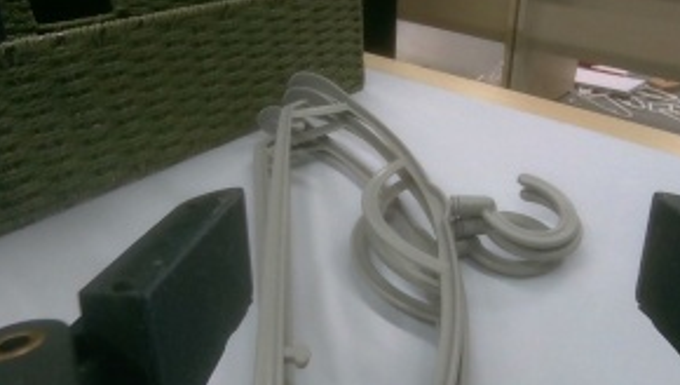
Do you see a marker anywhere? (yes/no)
no

Locate the basket and estimate the distance from the camera (cm).
<139, 64>, 39.3 cm

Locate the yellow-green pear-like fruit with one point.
I can't tell, because I don't see any yellow-green pear-like fruit.

